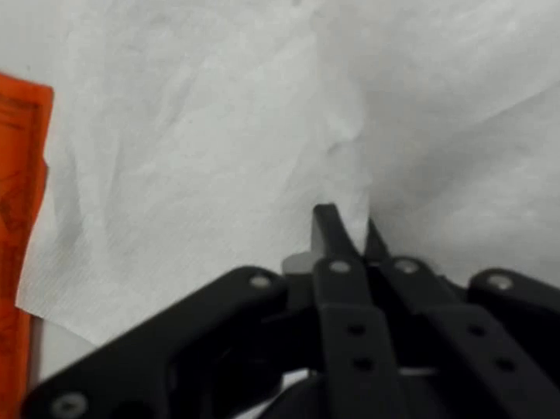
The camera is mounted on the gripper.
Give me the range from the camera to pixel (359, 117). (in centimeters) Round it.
16 centimeters from the camera.
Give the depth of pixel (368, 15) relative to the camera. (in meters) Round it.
0.15 meters from the camera.
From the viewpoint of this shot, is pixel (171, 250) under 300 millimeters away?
yep
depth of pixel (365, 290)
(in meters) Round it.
Close to 0.12 meters.
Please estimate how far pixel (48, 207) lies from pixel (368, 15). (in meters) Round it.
Estimated: 0.13 meters.
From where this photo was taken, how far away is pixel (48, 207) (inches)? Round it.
Approximately 8 inches.
